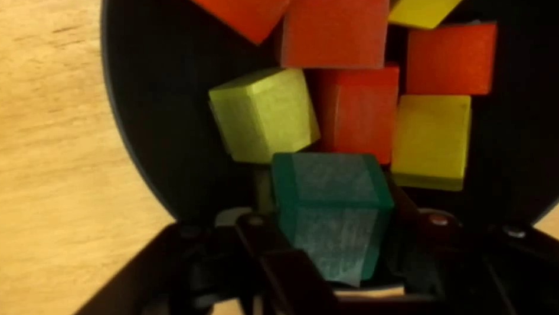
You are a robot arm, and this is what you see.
Q1. If I'm looking through this camera, how far away is the green cube-shaped toy block at column 332, row 187?
[1] 1.0 inches
[2] 5.8 inches
[3] 3.2 inches
[4] 1.7 inches
A1. [2] 5.8 inches

Q2. Next: the spot at column 95, row 210 or the spot at column 438, row 281, which is closer to the camera?
[1] the spot at column 438, row 281
[2] the spot at column 95, row 210
A2. [1] the spot at column 438, row 281

Q3. What is the direct line distance between the spot at column 72, row 184 and the green cube-shaped toy block at column 332, row 187?
[1] 2.7 inches
[2] 5.4 inches
A3. [2] 5.4 inches

Q4. From the viewpoint of this shot, is the spot at column 72, row 184 under 6.5 inches away?
[1] Yes
[2] No
A4. [2] No

Q5. Which would the camera see as farther away: the spot at column 553, row 56 or the spot at column 80, row 239?
[1] the spot at column 553, row 56
[2] the spot at column 80, row 239
A5. [2] the spot at column 80, row 239

Q6. Give me the depth of the spot at column 312, row 227.
[1] 3.0 inches
[2] 5.5 inches
A6. [2] 5.5 inches

